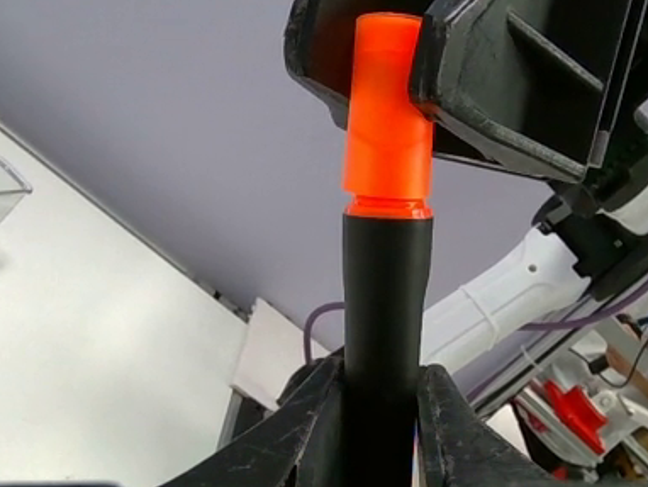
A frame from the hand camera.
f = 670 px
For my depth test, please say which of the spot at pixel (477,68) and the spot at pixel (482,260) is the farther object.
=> spot at pixel (482,260)
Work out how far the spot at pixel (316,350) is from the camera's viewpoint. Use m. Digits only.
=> 0.824
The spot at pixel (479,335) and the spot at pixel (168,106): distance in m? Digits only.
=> 0.420
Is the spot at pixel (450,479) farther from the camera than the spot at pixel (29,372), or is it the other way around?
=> spot at pixel (29,372)
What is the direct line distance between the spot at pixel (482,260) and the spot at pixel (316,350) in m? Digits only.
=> 0.233
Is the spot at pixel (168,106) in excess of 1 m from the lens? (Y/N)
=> N
